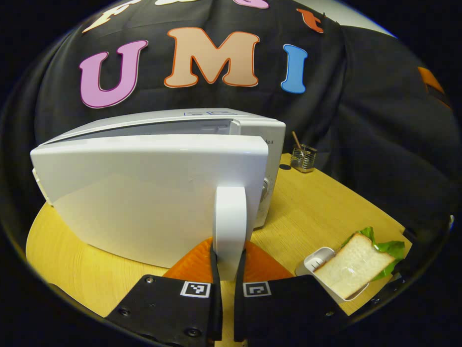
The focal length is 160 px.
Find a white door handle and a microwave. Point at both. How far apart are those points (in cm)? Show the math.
White door handle: pixel (231, 222), depth ≈ 10.3 cm
Microwave: pixel (148, 197), depth ≈ 12.8 cm
Difference across the image ≈ 7.5 cm
Depth difference = 12.8 − 10.3 = 2.5 cm
Straight-line distance = √(difference across the image² + depth difference²) = √(7.5² + 2.5²) = 7.9 cm
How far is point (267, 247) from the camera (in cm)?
26.5
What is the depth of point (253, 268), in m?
0.089
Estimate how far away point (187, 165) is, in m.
0.114
